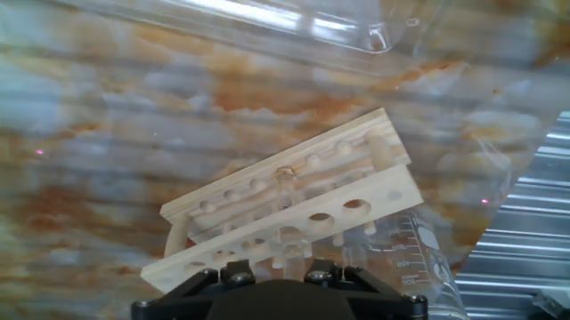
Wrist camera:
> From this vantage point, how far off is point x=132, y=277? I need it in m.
0.492 m
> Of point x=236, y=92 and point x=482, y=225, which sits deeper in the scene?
point x=482, y=225
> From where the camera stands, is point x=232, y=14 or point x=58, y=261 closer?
point x=232, y=14
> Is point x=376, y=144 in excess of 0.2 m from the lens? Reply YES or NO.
YES
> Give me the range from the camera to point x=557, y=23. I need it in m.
0.295 m
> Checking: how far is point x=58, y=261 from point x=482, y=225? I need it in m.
0.480 m
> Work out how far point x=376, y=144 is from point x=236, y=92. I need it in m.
0.120 m
